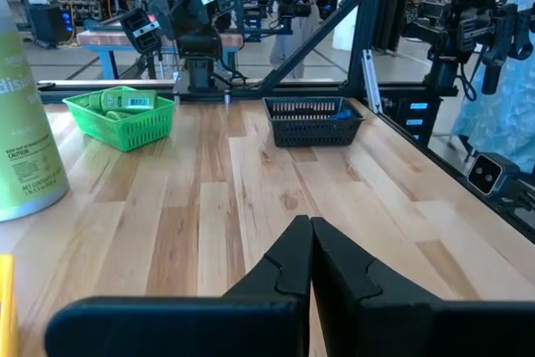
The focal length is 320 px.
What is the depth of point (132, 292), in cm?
27.7
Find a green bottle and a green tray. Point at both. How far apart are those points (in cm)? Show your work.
Green bottle: at (116, 99), depth ~ 50.3 cm
Green tray: at (130, 133), depth ~ 48.5 cm
Difference across the image ~ 6.4 cm
Depth difference = 50.3 - 48.5 = 1.8 cm
Straight-line distance = sqrt(difference across the image**2 + depth difference**2) = sqrt(6.4**2 + 1.8**2) = 6.6 cm
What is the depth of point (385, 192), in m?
0.43
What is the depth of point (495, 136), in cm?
231.0
